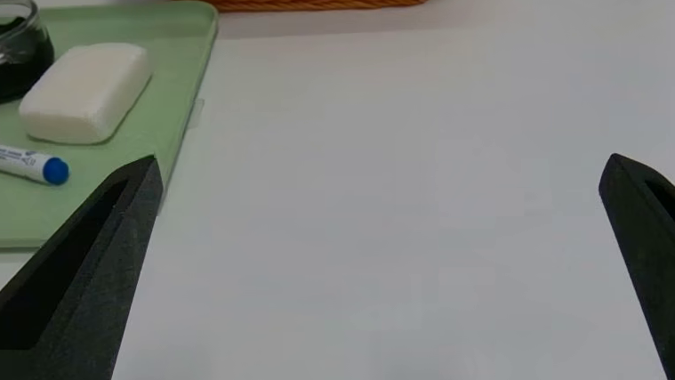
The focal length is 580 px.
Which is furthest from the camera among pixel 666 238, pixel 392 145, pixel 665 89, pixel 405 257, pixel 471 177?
pixel 665 89

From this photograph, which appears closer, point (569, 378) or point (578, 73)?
point (569, 378)

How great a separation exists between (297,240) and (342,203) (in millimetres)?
36

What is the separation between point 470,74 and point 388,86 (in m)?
0.060

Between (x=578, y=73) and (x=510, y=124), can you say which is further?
(x=578, y=73)

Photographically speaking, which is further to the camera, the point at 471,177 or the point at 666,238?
the point at 471,177

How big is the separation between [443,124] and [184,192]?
0.168 metres

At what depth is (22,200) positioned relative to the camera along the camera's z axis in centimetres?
34.1

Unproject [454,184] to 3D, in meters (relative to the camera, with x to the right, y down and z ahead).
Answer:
(0.067, -0.003, 0.334)

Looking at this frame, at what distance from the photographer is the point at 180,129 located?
37.3 cm

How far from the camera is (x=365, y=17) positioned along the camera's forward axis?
1.577ft

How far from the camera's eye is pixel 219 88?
16.44 inches

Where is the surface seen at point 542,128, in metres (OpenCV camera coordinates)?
(0.129, -0.039, 0.367)

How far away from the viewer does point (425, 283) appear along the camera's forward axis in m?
0.285

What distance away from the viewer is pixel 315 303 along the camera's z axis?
11.02 inches

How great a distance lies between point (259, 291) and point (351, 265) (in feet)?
0.159

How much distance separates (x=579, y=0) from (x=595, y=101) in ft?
0.474

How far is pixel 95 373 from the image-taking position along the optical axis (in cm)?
8.6

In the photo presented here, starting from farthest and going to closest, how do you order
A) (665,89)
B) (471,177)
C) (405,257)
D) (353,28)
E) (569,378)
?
(353,28), (665,89), (471,177), (405,257), (569,378)

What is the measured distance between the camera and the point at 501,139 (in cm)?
36.1

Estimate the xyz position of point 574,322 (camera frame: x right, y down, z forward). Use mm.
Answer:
(109, 61, 264)

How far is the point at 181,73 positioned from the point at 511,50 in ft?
0.811

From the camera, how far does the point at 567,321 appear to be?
0.265 m
